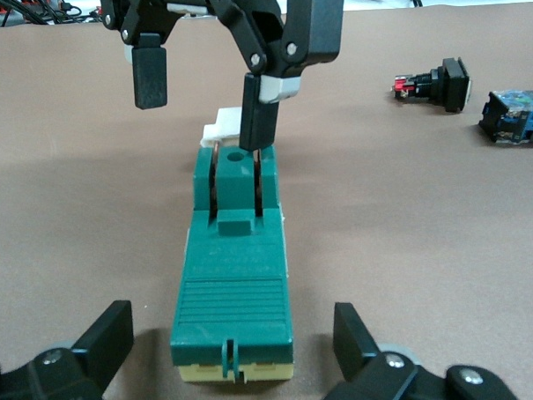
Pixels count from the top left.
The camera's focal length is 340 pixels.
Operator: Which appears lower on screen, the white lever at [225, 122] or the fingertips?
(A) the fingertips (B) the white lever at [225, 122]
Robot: A
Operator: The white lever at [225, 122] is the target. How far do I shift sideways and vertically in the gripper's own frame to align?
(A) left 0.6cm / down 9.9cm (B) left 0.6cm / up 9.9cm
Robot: B
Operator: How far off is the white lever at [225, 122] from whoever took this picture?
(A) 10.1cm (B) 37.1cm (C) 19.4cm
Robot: C
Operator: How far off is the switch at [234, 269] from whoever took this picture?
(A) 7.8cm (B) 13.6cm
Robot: B
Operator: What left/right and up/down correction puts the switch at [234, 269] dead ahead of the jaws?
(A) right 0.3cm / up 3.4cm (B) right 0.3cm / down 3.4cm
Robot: A
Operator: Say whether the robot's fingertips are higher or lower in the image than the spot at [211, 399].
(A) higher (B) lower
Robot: A
